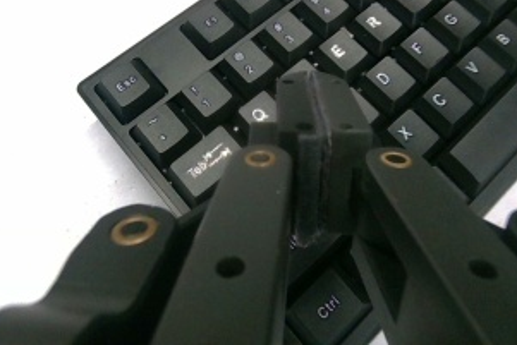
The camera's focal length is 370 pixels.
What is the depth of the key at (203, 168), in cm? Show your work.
Real size ≈ 2.3 cm
Opposite edges: (178, 189), (235, 142)
Size in pixels = √((235 - 178)² + (189 - 142)²) = 74 px
Depth = focal length × real size / size in pixels = 370 × 2.3 / 74 = 11.5 cm
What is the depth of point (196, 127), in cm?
12.9
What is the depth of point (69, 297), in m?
0.051
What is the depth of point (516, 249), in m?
0.063
